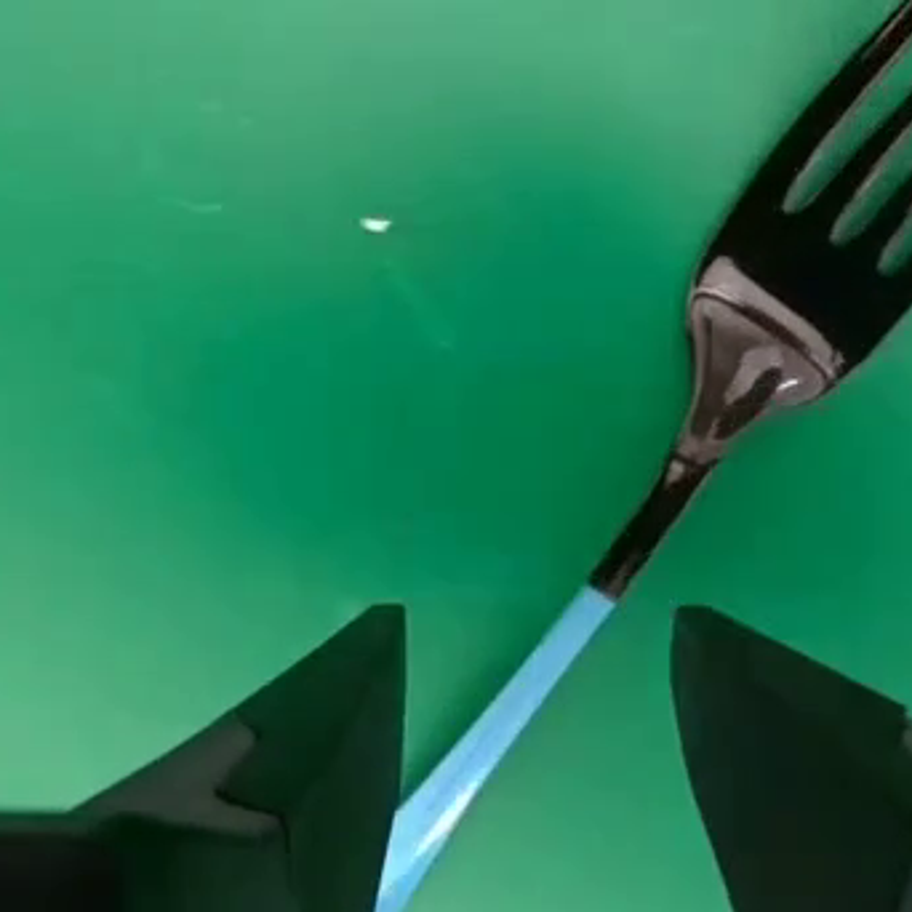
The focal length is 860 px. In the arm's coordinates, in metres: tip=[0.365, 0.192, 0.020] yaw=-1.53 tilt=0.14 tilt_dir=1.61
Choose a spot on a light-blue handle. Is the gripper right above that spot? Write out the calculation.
Light-blue handle: at (497, 734)
Where the gripper would land: (551, 565)
Offset right in the picture ≈ -0.007 m
Offset up in the picture ≈ -0.028 m
Picture right, in the arm's axes = (cos(yaw), sin(yaw)) = (cos(-1.53), sin(-1.53)) = (0.041, -0.999)
Picture up, in the arm's axes = (-sin(yaw), cos(yaw)) = (0.999, 0.041)
Move = offset right × picture right + offset up × picture up = -0.007 × (0.041, -0.999) + (-0.028) × (0.999, 0.041) = (-0.028, 0.006) m
New position = tip + move = (0.365, 0.192) + (-0.028, 0.006) = (0.337, 0.198) m
Distance to move = √((-0.028)² + 0.006²) = 0.029 m
Lined up (within 0.02 m)? 0.029 ≥ 0.02, so no
